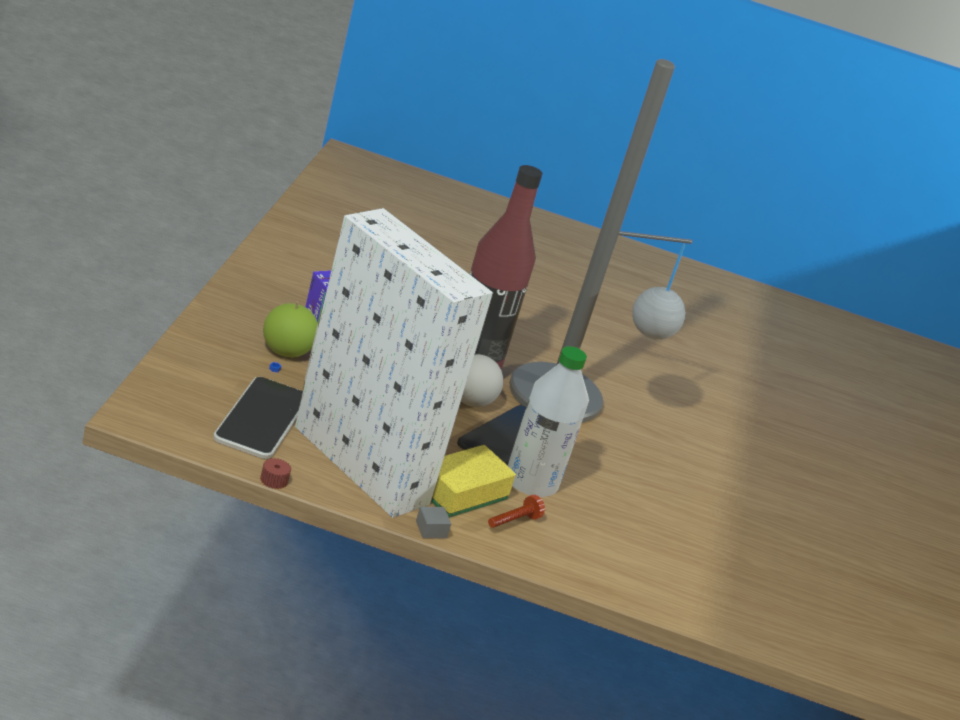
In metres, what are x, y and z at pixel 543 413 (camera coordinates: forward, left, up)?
(1.873, -0.074, -0.062)

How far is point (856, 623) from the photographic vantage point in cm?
187.7

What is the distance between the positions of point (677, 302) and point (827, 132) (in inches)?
22.81

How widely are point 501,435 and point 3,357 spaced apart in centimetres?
140.6

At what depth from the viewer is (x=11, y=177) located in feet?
11.931

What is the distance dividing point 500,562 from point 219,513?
113.0 cm

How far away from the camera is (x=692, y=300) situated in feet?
8.087

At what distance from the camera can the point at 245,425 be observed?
74.32 inches

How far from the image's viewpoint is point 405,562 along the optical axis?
2.843m

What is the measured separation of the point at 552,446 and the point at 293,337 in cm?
36.4

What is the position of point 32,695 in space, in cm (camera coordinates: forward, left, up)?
(236.9, 65.9, -49.4)

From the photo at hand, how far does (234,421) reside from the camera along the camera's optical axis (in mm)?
1889

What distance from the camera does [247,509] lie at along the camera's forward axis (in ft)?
9.370

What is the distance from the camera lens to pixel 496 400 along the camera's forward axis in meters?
2.086

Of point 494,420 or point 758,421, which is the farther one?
point 758,421

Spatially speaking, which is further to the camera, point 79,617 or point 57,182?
point 57,182

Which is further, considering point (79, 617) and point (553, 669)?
point (553, 669)
